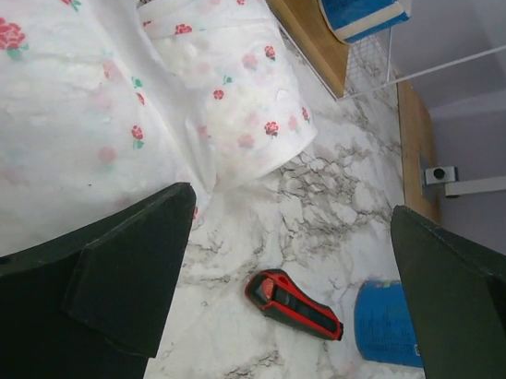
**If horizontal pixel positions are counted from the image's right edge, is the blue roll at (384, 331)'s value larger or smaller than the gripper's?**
Smaller.

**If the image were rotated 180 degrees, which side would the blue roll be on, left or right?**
Left.

